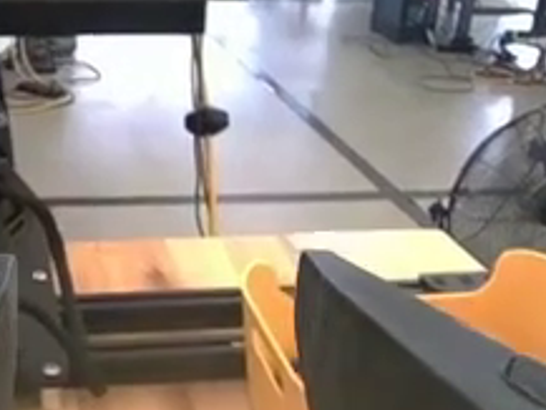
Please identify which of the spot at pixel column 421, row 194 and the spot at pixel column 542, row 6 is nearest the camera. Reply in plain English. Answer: The spot at pixel column 421, row 194 sits closer.
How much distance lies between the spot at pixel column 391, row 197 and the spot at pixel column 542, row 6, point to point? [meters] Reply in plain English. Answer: It's about 1.91 m.
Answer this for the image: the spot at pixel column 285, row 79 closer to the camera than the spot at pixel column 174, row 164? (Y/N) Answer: N.
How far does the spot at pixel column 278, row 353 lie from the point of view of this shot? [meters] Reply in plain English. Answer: It's about 0.41 m away.
